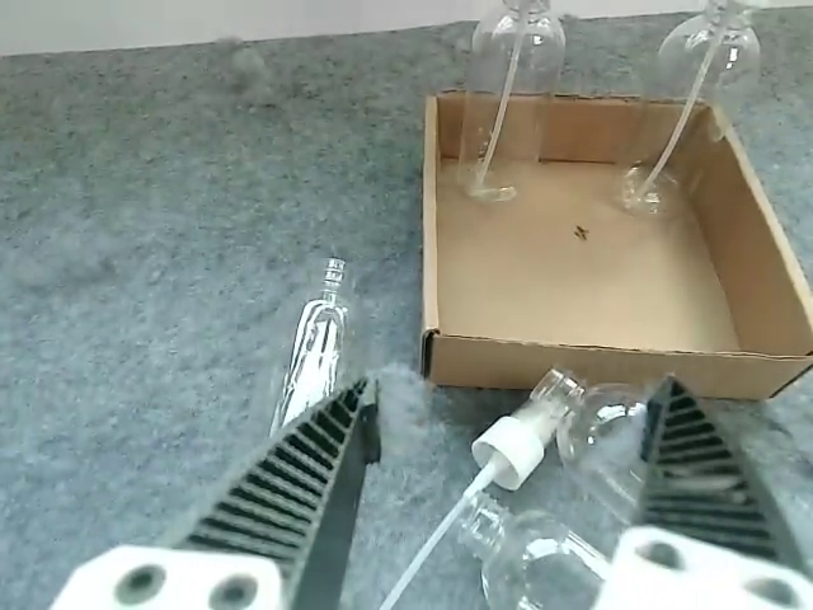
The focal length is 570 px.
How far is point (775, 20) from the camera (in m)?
0.427
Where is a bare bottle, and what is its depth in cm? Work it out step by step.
Position in the image: (311, 364)
Opposite edges: (293, 342), (353, 358)
Apparent size = sqrt((353 - 293)^2 + (358 - 342)^2) = 62 px
True size ≈ 2.8 cm
Distance from the camera = focal length * true size / apparent size = 570 * 2.8 / 62 = 25.7 cm
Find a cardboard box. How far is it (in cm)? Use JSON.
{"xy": [432, 229], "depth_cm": 24.4}
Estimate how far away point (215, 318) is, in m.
0.264
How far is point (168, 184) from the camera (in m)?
0.314
